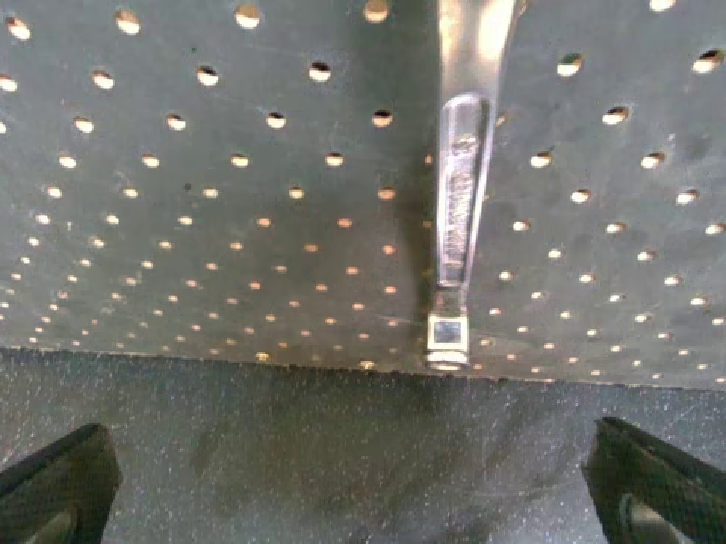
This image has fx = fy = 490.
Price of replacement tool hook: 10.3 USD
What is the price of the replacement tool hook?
10.3 USD
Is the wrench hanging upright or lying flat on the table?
It is hanging upright against the perforated board.
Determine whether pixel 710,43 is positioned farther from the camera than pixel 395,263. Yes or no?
no
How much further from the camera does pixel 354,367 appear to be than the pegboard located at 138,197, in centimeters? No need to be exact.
10
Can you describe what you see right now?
I see a shiny metal wrench hanging against a grey board full of round holes, with a dark speckled surface below it and the dark tips of my gripper at the lower corners.
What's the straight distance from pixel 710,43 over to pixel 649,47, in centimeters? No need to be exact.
1
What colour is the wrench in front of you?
The wrench is a shiny silver colour.
